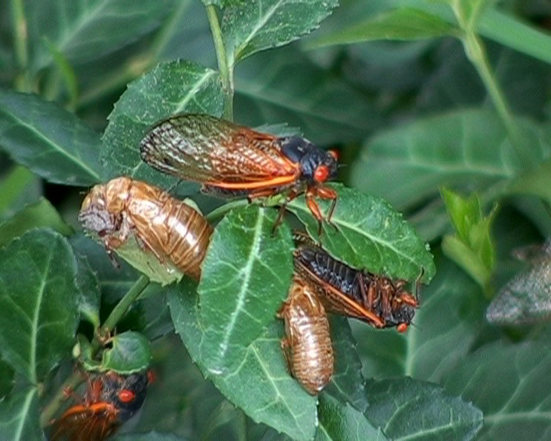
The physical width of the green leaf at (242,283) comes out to 1.6 cm.
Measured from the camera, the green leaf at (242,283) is 26.0 cm away.
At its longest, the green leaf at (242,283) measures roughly 3.2 cm.
